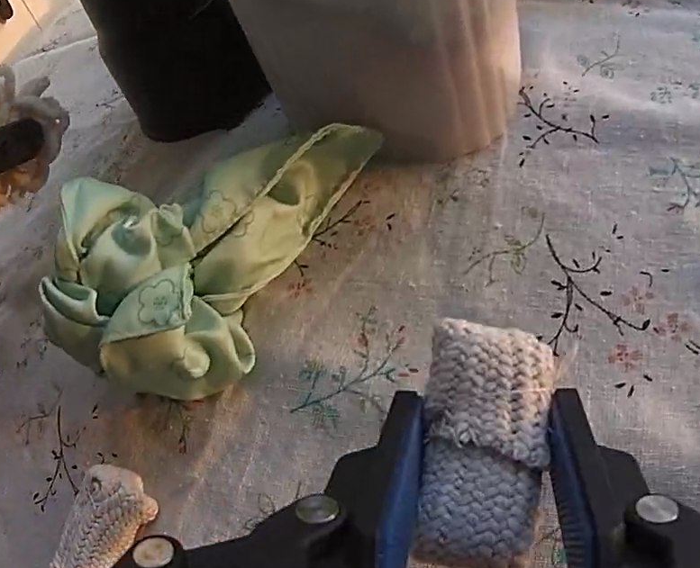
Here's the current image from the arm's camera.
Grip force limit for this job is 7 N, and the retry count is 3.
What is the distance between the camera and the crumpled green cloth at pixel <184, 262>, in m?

About 0.174 metres.

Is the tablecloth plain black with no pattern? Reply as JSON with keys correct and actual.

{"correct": false, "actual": "pale tablecloth with a printed floral and sprig pattern"}

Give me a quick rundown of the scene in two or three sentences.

The view looks down on a pale tablecloth printed with sprigs and flowers, with a woven off-white piece between two gripper jaws. A bunched green cloth lies to the left, with a dark container and a pale one behind it. Another pale woven piece is at the bottom left, and a fuzzy greyish item is partly in view at the left edge.

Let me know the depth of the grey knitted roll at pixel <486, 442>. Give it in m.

About 0.104 metres.

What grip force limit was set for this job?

The grip force limit is 7 N.

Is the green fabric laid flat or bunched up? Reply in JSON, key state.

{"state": "bunched up"}

